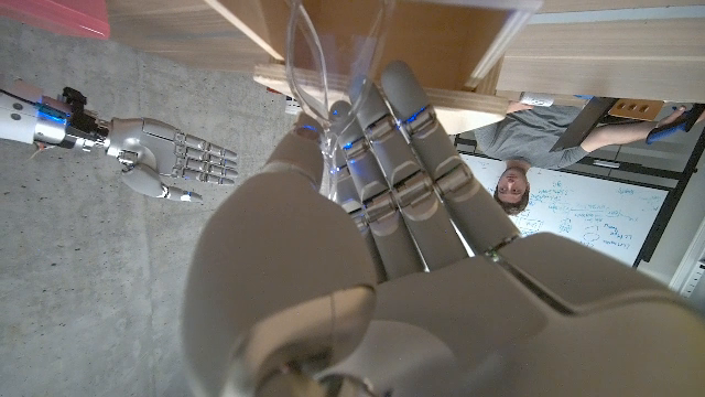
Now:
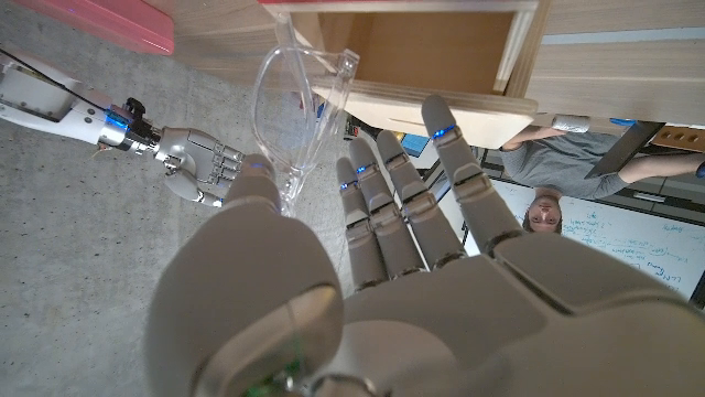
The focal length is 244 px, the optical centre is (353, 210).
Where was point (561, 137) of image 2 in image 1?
[528, 110]
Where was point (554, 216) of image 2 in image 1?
[519, 186]
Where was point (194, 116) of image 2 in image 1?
[149, 105]
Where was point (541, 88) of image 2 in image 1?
[506, 67]
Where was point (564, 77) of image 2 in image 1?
[527, 57]
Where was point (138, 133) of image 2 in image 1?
[80, 128]
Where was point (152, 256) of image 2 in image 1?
[119, 260]
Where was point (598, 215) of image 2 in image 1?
[563, 183]
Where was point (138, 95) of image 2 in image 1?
[78, 84]
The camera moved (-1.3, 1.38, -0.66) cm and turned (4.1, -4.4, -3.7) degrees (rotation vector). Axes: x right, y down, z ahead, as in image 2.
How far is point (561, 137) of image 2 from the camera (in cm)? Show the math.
Same point in image 1: (528, 110)
Lens distortion: small, but non-square pixels can throw off triangulation
Depth by eye ≈ 120.8 cm
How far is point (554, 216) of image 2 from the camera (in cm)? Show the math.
Same point in image 1: (519, 186)
Lens distortion: small
With the camera's turn undone = (519, 186) rotated by (-4.1, 4.4, 3.7) degrees = (548, 215)
Disparity in x = 548 - 554 = -6 px, too small to triangulate
Depth by eye ≈ 134.7 cm
